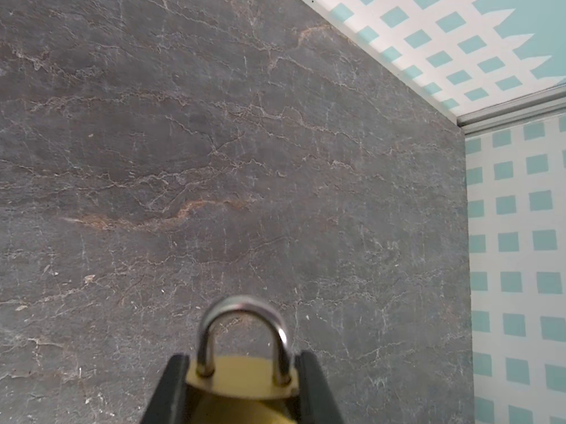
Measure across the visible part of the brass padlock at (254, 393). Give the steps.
True size ≈ 2.3 cm
Opposite edges: (188, 393), (298, 393)
Apparent size = 298 - 188 = 110 px
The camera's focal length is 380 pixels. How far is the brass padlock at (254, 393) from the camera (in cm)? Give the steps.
Distance = focal length · true size / apparent size = 380 · 2.3 / 110 = 7.9 cm
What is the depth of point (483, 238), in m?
0.654
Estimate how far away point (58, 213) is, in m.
0.284
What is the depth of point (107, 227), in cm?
30.3
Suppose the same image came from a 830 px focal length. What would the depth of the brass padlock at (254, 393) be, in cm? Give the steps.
Distance = focal length · true size / apparent size = 830 · 2.3 / 110 = 17.4 cm
